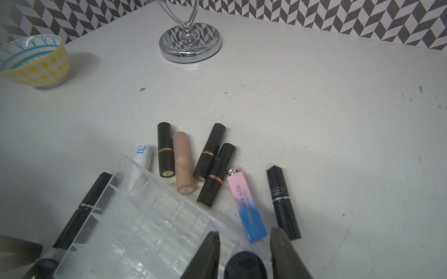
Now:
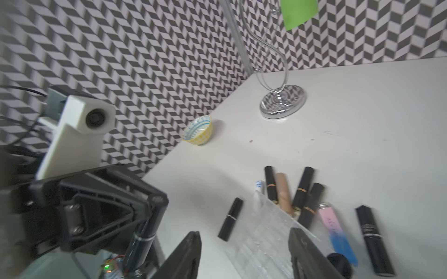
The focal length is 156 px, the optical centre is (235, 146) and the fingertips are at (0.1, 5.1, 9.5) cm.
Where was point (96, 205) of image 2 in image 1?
out of view
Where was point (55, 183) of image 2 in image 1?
out of view
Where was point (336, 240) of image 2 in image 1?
[245, 212]
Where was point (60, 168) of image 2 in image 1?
out of view
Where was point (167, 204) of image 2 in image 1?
out of view
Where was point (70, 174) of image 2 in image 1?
out of view
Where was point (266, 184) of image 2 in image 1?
[158, 149]
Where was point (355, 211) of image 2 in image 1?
[266, 173]
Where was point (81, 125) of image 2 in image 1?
out of view
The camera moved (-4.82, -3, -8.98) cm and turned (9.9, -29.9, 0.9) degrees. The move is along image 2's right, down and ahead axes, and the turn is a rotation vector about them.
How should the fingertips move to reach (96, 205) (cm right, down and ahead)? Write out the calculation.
In image 1: out of view, so can't triangulate
Depth by eye ≈ 15.4 cm
Right of the camera ≈ -13.9 cm
Down from the camera ≈ 5.5 cm
Offset = (right, down, depth) − fingertips = (-13.9, 5.5, 15.4) − (0.1, 5.1, 9.5) = (-14.0, 0.4, 5.9) cm
Would the fingertips close on that exact spot? no
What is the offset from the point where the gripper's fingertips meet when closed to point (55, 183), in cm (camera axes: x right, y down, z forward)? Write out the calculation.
In image 1: out of view, so can't triangulate
Depth by eye ≈ 14.2 cm
Right of the camera ≈ -16.5 cm
Down from the camera ≈ 3.2 cm
Offset = (right, down, depth) − fingertips = (-16.5, 3.2, 14.2) − (0.1, 5.1, 9.5) = (-16.6, -1.9, 4.7) cm
Would the fingertips close on that exact spot? no
